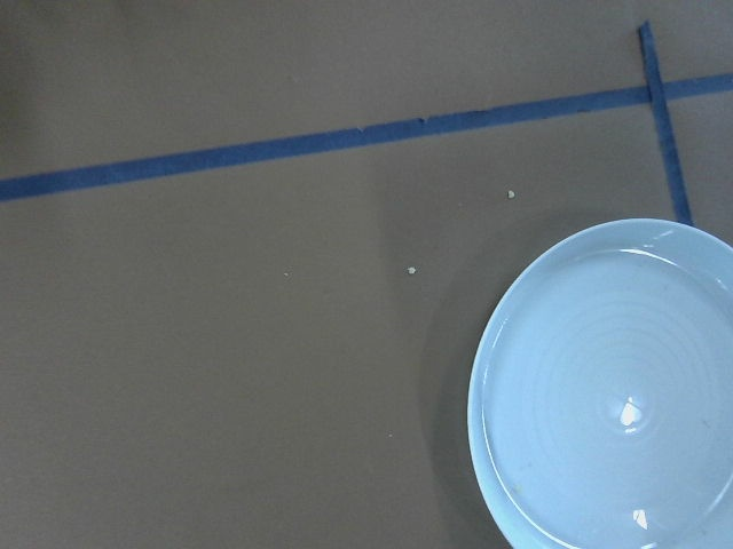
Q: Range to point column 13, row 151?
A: 23.5 centimetres
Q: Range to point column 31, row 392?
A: 23.3 centimetres
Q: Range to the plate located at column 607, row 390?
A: 27.7 centimetres
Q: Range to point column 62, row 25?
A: 24.0 centimetres
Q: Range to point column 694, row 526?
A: 28.1 centimetres
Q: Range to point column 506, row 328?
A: 26.8 centimetres
